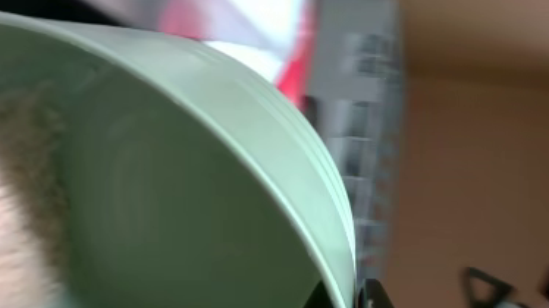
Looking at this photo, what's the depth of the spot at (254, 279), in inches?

5.6 in.

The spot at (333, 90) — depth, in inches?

24.8 in.

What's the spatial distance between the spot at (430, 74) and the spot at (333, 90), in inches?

20.8 in.

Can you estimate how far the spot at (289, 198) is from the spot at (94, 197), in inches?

3.4 in.

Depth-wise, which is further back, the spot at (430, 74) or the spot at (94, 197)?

The spot at (430, 74).

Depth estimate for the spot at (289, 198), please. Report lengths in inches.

3.2 in.

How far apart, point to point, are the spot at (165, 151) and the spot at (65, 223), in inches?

1.6 in.

